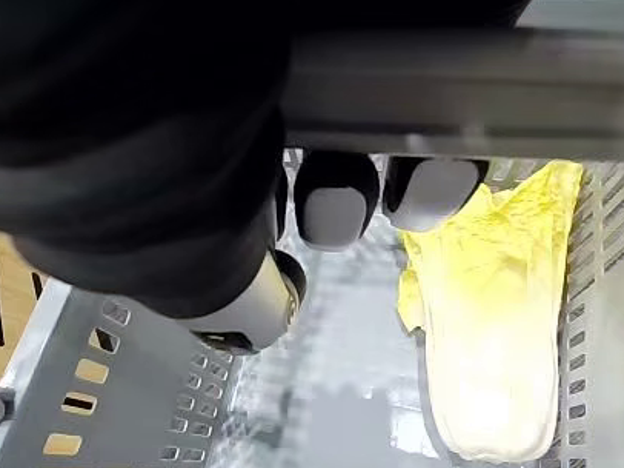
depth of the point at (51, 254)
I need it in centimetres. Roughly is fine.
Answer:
6 cm.
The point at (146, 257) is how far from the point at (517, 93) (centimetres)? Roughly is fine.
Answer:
5 cm.
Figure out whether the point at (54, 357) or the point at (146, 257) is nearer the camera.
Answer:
The point at (146, 257).
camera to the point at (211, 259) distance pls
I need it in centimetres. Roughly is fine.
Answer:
7 cm.
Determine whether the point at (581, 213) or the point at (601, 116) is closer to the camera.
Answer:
The point at (601, 116).
